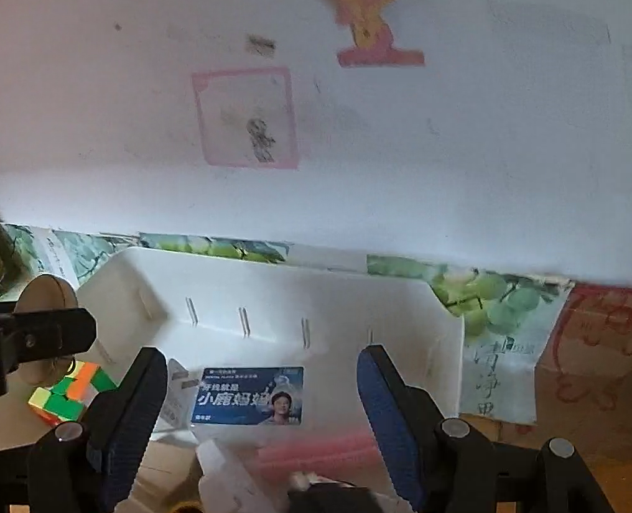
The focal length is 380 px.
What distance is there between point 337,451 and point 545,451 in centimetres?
19.2

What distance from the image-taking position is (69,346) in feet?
0.404

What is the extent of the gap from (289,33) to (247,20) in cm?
2.9

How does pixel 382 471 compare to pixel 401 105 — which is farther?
pixel 382 471

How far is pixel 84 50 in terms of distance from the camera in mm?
239

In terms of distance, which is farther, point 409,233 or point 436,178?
point 409,233

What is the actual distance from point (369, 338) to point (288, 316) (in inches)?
2.84

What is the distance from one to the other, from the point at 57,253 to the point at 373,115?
426 millimetres

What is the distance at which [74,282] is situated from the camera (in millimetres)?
437

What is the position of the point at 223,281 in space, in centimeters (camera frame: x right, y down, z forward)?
(-8.1, 2.2, 33.0)

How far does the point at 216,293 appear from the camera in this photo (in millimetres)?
342

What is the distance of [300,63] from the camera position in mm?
213

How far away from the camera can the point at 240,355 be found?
341 millimetres

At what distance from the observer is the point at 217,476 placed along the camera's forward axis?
0.637 ft

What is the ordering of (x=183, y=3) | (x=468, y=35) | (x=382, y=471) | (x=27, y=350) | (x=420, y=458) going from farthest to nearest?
(x=382, y=471)
(x=183, y=3)
(x=468, y=35)
(x=27, y=350)
(x=420, y=458)

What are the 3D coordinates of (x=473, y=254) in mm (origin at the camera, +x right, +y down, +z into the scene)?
(110, -1, 251)

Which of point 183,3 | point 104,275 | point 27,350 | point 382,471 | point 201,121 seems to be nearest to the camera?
point 27,350

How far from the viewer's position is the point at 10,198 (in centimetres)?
38.9

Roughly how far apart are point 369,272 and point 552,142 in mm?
162

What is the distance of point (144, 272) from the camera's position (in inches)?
14.08

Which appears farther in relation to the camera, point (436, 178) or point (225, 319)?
point (225, 319)

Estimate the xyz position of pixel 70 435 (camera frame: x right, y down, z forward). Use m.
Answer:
(-0.051, 0.039, 0.063)

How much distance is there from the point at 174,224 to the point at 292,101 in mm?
160
